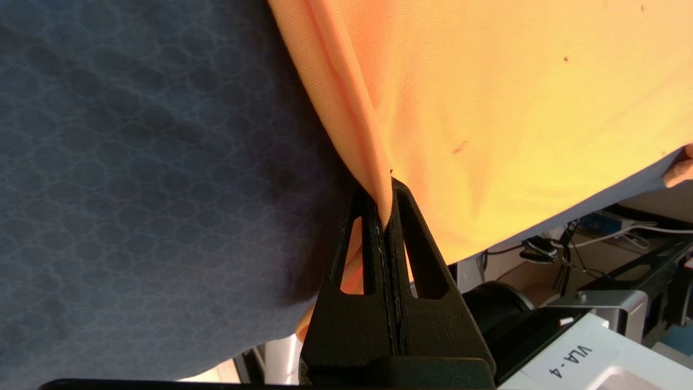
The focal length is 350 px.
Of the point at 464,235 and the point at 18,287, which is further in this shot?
the point at 464,235

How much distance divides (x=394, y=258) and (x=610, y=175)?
21.8 cm

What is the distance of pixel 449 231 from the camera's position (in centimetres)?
15.8

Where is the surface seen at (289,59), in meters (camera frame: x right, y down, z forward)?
(-0.015, -0.039, 0.097)

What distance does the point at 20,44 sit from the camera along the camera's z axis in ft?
0.234

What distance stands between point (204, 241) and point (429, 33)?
0.098m

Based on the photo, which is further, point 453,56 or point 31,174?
point 453,56

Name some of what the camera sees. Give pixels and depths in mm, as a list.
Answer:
- white tag (576, 361): 363 mm

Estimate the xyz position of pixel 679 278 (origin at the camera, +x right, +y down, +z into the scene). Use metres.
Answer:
(0.478, 0.111, 0.494)

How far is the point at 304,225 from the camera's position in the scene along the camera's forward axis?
12.3 centimetres

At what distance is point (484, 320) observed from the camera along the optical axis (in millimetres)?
461

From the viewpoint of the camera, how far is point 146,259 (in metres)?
0.103

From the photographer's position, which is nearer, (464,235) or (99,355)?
(99,355)

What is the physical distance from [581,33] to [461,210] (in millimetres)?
102

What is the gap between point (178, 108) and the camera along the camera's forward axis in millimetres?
88

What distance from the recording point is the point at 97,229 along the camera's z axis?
92 mm

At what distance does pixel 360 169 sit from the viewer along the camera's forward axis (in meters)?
0.107

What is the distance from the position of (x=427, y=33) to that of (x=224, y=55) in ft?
0.214
